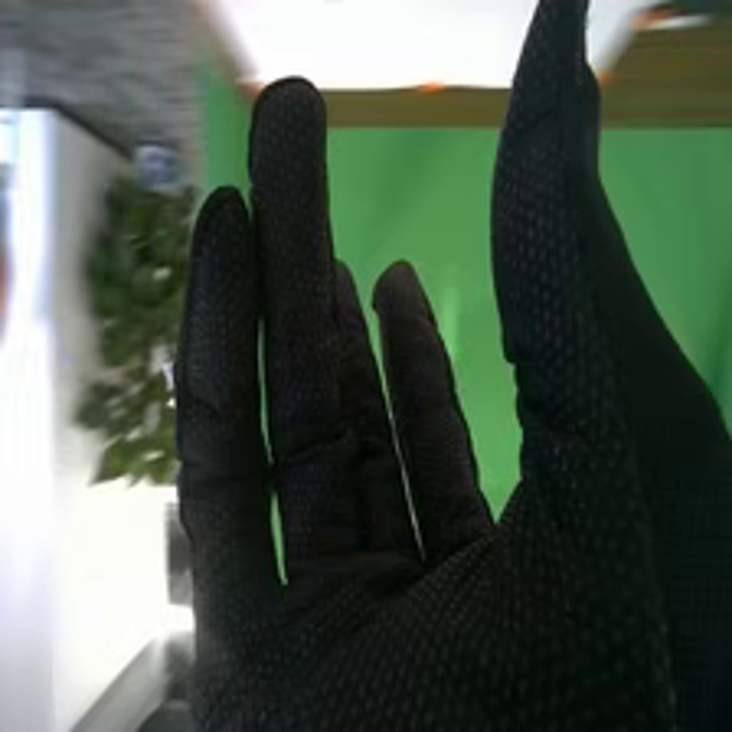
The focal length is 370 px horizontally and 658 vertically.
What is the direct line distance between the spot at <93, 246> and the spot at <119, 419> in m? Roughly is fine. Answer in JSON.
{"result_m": 0.7}

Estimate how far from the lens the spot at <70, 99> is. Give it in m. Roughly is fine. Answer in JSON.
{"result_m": 2.2}

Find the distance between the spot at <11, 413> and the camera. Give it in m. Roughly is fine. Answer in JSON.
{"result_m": 2.3}

